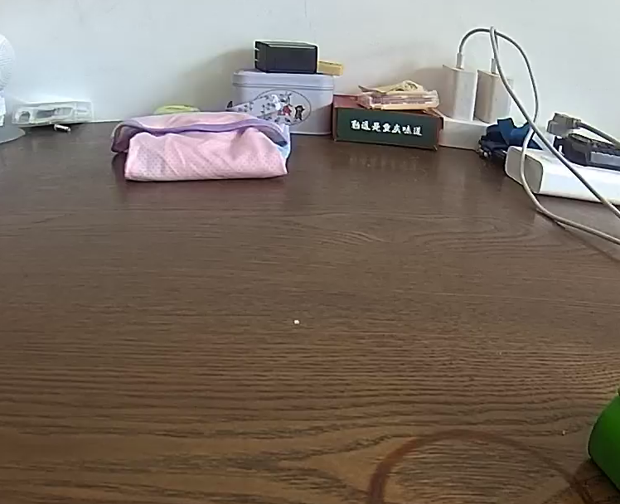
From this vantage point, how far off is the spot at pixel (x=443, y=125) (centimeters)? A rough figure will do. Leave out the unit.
64

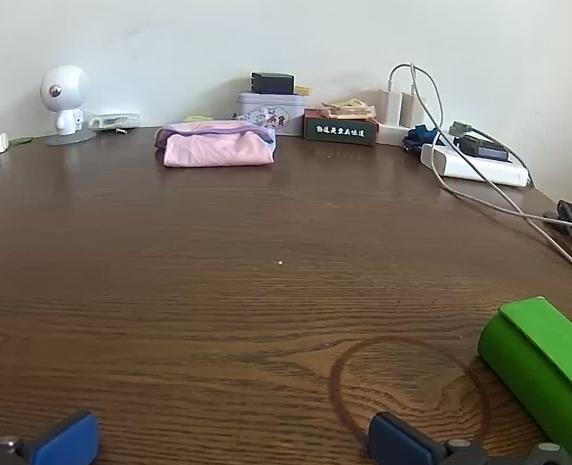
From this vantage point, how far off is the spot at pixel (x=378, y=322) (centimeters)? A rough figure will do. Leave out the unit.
22

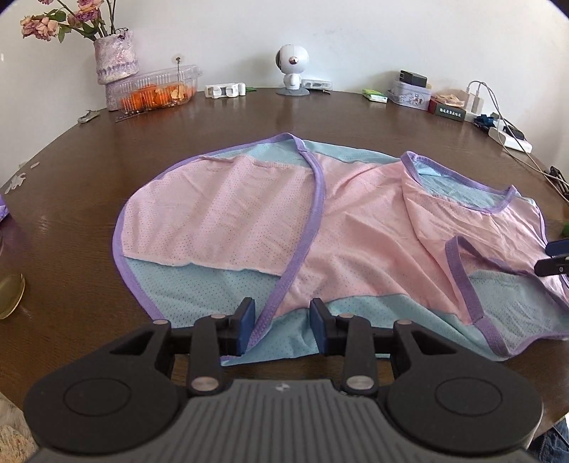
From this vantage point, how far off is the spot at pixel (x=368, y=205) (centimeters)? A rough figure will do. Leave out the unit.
25

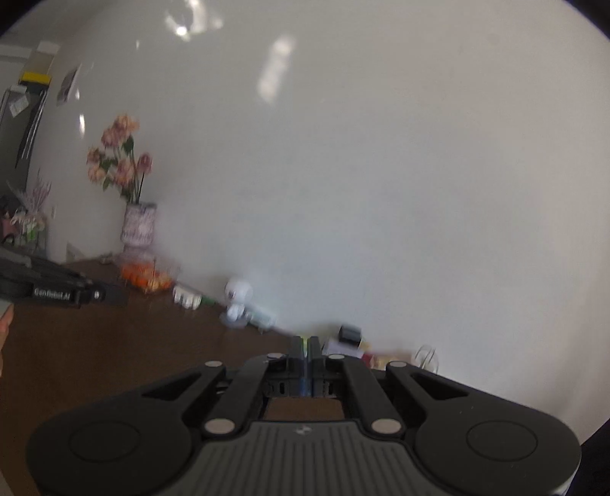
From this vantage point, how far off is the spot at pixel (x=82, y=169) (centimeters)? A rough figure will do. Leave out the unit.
120

